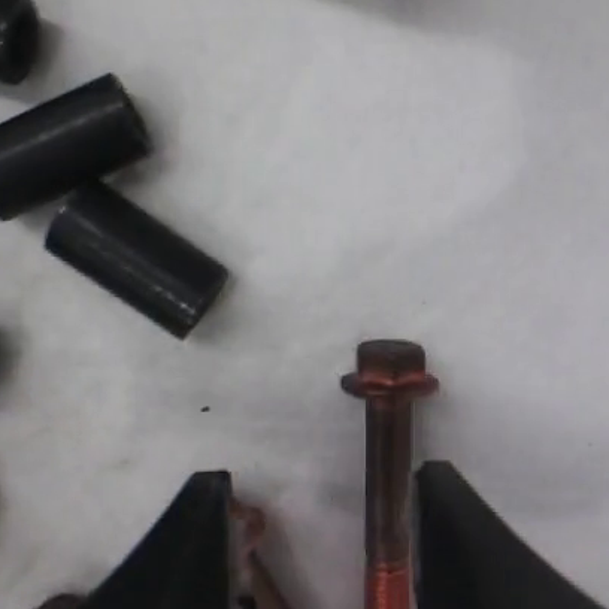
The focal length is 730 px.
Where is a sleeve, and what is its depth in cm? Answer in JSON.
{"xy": [138, 257], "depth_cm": 13.9}
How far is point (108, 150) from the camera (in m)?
0.139
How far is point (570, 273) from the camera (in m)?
0.153
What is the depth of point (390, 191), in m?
0.149
